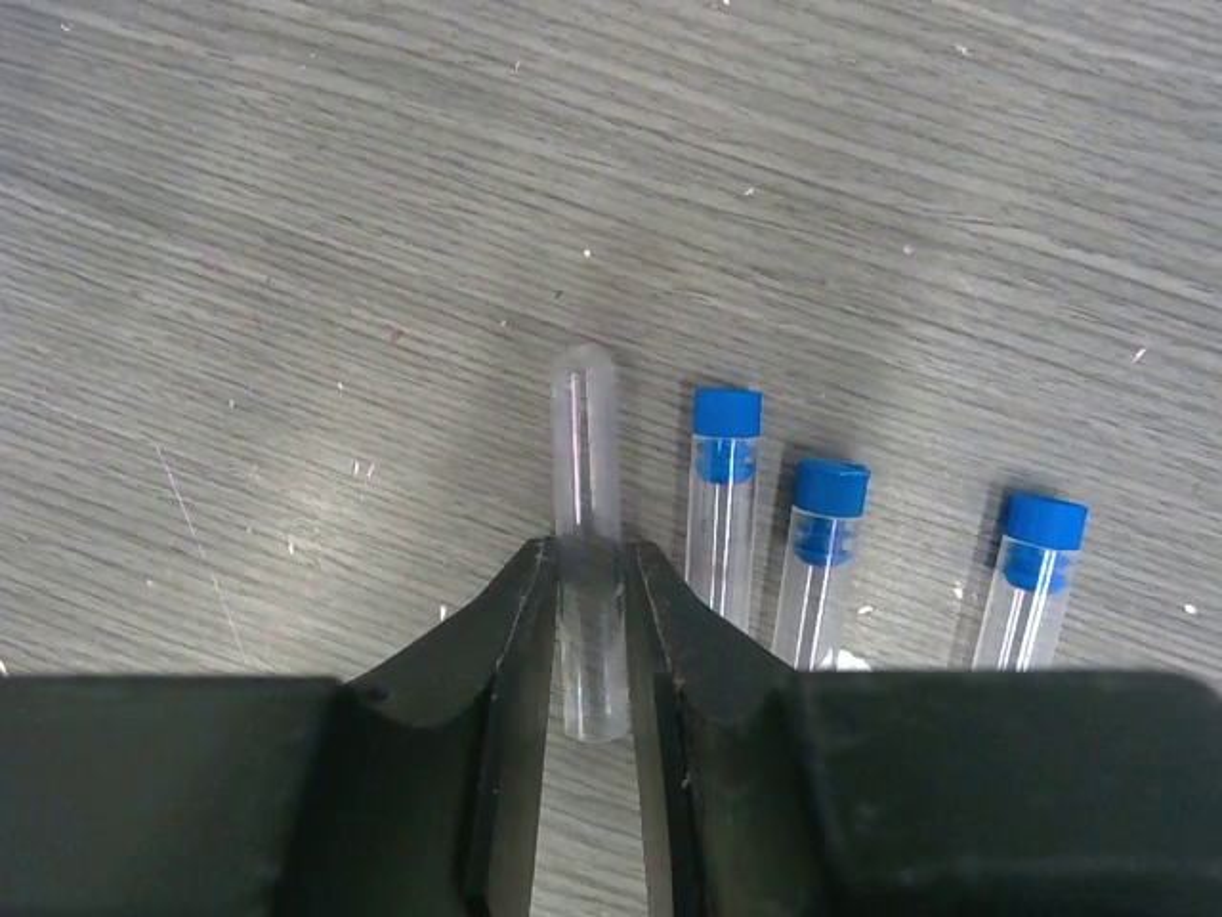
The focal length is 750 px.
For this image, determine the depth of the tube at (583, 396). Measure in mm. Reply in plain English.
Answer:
The tube at (583, 396) is at a depth of 148 mm.
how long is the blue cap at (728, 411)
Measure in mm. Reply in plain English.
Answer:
End to end, the blue cap at (728, 411) spans about 12 mm.
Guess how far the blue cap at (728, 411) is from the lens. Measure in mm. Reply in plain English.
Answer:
The depth of the blue cap at (728, 411) is 137 mm.
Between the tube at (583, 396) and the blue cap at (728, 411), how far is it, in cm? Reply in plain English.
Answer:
The estimated distance from the tube at (583, 396) to the blue cap at (728, 411) is 3 cm.
